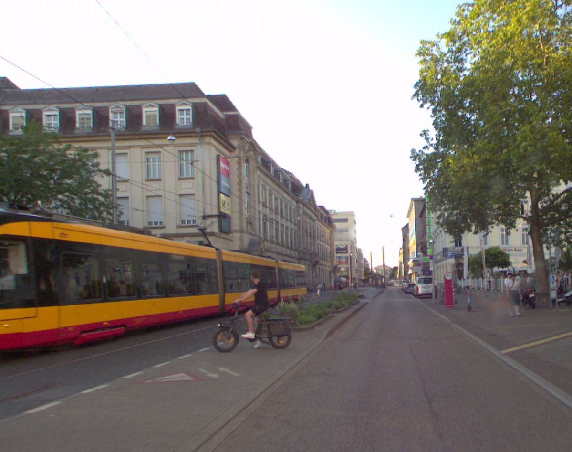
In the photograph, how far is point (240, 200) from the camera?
5513 cm

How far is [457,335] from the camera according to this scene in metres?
12.3

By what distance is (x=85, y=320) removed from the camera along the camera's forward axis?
1320cm

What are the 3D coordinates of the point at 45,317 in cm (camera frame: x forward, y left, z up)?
(1201, 537, -217)

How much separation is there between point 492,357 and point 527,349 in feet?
3.71

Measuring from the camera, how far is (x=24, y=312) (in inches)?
455

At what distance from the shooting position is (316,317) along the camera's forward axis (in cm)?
1680

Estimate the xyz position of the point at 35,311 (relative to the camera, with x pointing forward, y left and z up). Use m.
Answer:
(11.79, 5.47, -2.00)

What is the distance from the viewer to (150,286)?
56.3ft

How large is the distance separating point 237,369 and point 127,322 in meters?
7.44

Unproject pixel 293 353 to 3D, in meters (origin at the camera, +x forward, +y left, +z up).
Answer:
(10.38, -0.22, -2.84)

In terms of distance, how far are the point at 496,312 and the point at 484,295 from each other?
1465 cm

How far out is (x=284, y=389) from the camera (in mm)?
6876

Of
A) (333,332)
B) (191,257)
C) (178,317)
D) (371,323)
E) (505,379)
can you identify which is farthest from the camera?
(191,257)

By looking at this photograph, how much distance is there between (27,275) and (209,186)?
3804cm

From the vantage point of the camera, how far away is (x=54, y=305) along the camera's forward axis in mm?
12186

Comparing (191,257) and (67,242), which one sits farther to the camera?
(191,257)

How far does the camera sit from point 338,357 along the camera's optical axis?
947 centimetres

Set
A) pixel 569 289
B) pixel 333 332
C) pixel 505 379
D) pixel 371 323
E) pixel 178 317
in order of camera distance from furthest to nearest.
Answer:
pixel 569 289 > pixel 178 317 > pixel 371 323 > pixel 333 332 > pixel 505 379

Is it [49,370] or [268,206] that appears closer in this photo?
[49,370]

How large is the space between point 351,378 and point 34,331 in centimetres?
795

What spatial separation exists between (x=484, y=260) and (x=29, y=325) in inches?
1172

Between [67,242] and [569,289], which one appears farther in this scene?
[569,289]
